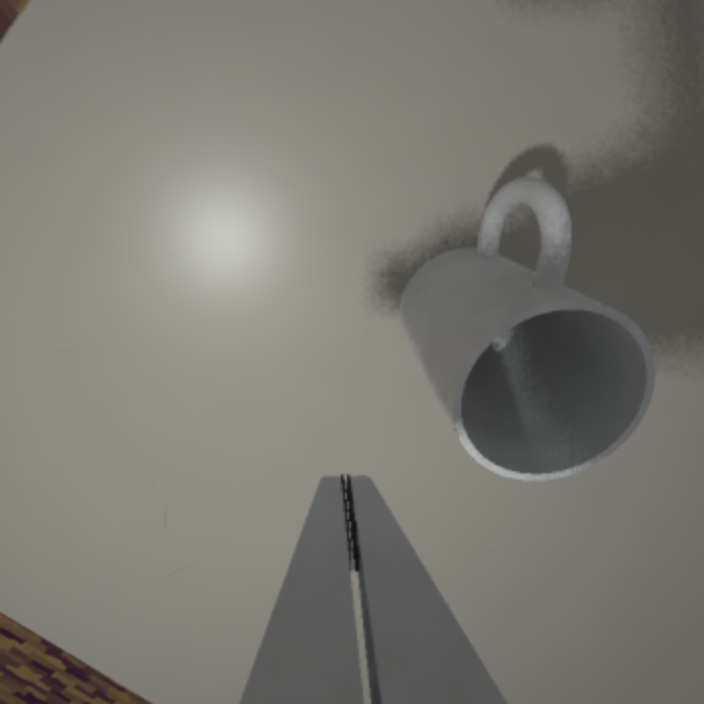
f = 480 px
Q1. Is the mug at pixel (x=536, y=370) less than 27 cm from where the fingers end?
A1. Yep

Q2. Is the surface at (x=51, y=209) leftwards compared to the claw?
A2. Yep

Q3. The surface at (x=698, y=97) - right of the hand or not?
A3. Yep

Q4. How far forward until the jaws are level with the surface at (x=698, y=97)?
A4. 6 in

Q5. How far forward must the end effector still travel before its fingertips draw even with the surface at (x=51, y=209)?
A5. 6 in

